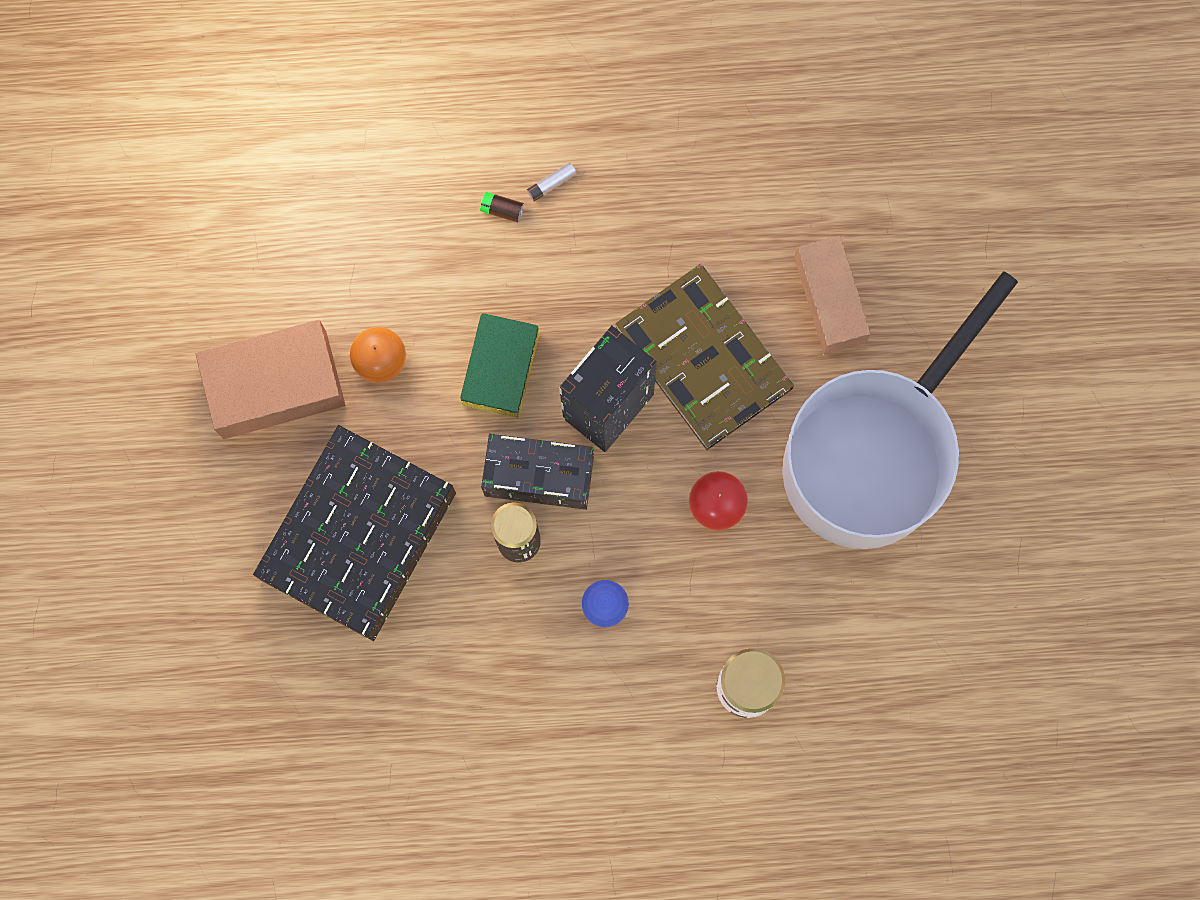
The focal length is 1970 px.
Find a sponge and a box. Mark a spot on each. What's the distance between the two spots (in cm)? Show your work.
Sponge: pixel (500, 365), depth ≈ 241.2 cm
Box: pixel (270, 379), depth ≈ 238.6 cm
Gap in the image plane ≈ 27.8 cm
Depth gap = 241.2 - 238.6 = 2.6 cm
Straight-line distance = √(gap in the image plane² + depth gap²) = √(27.8² + 2.6²) = 27.9 cm
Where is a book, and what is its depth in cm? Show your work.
Pixel: (705, 356)
Opposite edges: (657, 294), (750, 418)
Size in the image = √((750 - 657)² + (418 - 294)²) = 155 px
Physical size ≈ 19.3 cm
Depth = focal length · physical size / size in the image = 1970 · 19.3 / 155 = 245.3 cm
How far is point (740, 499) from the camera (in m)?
2.357
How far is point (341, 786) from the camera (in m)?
2.352
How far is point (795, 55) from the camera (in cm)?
252.4
